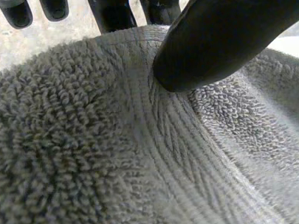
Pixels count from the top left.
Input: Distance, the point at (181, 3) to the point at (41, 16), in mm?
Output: Around 338 millimetres
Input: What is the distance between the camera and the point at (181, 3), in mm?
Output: Around 701 millimetres
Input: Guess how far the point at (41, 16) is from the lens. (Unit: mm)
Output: Around 530 millimetres
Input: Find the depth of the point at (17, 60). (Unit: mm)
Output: Around 526 millimetres
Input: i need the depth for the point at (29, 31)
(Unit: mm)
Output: Around 526 millimetres
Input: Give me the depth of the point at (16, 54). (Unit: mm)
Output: Around 523 millimetres
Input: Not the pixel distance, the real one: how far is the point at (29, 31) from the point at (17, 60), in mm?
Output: Around 58 millimetres
